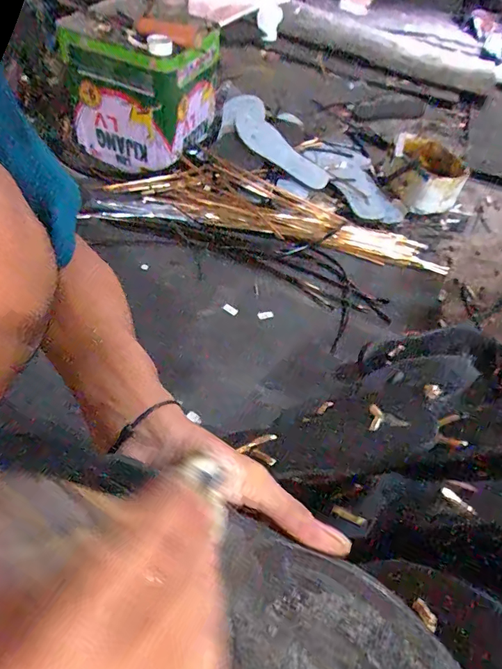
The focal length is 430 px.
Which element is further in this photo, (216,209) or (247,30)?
(247,30)

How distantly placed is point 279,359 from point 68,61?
28.03 inches

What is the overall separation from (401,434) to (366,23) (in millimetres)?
2158

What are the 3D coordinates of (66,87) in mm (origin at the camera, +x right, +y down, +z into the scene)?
(-372, -496, 857)

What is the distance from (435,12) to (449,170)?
1291 mm

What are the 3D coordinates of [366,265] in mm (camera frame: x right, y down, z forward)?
(221, -132, 814)

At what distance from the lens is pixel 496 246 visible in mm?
952

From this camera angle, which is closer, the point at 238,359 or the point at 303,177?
the point at 238,359

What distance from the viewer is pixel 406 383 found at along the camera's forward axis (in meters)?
0.564

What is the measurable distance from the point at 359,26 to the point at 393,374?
2063 millimetres

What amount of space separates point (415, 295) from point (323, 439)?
380 mm

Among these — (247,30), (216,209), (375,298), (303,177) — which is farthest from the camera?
(247,30)

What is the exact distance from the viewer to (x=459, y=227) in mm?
962

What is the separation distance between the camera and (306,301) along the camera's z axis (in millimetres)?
733

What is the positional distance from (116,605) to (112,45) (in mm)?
933

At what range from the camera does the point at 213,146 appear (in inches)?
37.10

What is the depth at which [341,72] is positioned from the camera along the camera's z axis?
1.409m

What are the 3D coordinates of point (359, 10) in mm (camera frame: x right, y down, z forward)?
(517, -1542, 2023)

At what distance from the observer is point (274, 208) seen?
885 millimetres

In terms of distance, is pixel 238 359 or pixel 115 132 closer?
pixel 238 359

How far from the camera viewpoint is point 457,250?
92.0 cm

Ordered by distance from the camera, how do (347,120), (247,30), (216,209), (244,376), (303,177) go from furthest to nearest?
(247,30) > (347,120) > (303,177) > (216,209) > (244,376)

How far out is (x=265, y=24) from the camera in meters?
1.594
